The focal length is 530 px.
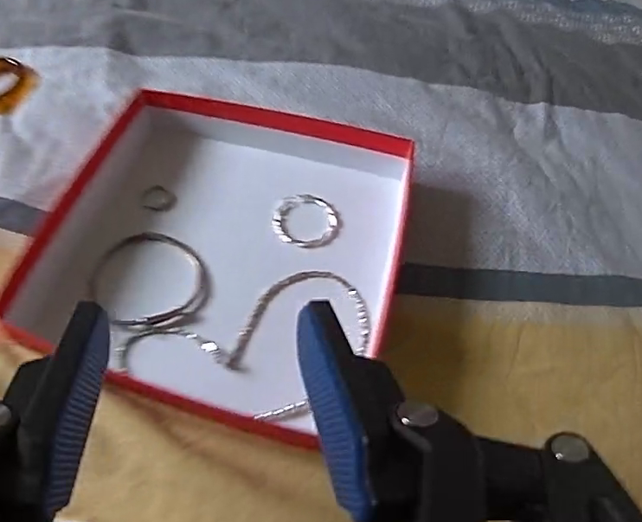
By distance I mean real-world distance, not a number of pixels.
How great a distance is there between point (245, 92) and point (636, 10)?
0.587 m

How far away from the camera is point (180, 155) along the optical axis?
0.370 metres

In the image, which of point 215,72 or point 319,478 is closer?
point 319,478

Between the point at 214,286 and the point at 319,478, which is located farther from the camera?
the point at 214,286

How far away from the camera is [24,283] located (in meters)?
0.276

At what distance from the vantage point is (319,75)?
425 mm

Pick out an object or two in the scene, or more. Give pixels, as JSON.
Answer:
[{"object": "twisted silver hoop", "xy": [304, 221]}, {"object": "silver chain necklace", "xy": [317, 275]}, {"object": "large thin silver bangle", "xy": [156, 286]}]

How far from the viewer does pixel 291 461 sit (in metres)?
0.260

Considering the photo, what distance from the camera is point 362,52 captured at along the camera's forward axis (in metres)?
0.452

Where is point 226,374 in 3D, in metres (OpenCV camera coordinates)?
(-0.050, 0.064, 0.288)

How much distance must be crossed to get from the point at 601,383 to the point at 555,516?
0.276m

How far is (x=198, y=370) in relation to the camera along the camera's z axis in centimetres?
28.8

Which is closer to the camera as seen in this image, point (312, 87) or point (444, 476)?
point (444, 476)

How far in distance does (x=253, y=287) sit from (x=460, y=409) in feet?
0.471

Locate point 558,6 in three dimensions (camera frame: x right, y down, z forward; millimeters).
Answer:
(314, -295, 565)

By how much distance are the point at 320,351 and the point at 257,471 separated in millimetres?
176

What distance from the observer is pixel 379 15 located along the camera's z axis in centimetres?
49.5

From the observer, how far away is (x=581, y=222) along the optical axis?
368 mm
